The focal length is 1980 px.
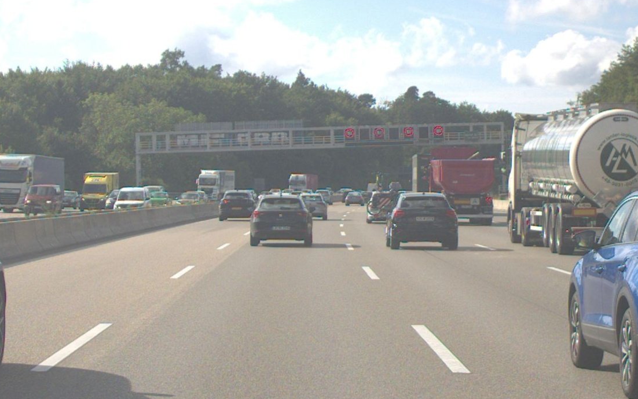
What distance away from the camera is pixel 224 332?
69.0ft

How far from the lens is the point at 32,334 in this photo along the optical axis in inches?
817

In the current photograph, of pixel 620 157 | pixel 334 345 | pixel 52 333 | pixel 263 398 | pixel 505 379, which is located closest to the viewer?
pixel 263 398

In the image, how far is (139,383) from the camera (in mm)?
15646

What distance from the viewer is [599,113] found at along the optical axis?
166ft

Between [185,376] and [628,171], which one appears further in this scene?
[628,171]

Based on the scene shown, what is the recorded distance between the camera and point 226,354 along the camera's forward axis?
1848 centimetres

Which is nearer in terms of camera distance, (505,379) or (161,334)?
(505,379)

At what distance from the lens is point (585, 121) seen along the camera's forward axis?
5458cm

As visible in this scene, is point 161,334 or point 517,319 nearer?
point 161,334

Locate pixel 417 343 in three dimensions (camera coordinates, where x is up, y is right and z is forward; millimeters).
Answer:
(-1412, 981, 19664)

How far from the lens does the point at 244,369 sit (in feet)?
55.3

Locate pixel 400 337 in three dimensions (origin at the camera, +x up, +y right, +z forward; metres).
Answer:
(-1.41, 0.83, 20.33)

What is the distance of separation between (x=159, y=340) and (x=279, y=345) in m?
1.34

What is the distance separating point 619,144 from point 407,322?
23576 millimetres

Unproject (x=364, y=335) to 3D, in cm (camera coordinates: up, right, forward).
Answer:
(-142, 48, 2082)

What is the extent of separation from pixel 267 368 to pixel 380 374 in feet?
3.69

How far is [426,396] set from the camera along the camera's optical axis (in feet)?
48.6

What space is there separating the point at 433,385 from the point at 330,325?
22.3 feet

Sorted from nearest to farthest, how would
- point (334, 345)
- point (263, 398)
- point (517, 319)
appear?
point (263, 398) < point (334, 345) < point (517, 319)

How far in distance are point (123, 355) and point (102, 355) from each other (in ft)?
0.65

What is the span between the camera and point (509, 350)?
61.3ft

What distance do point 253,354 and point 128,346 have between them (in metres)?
1.36
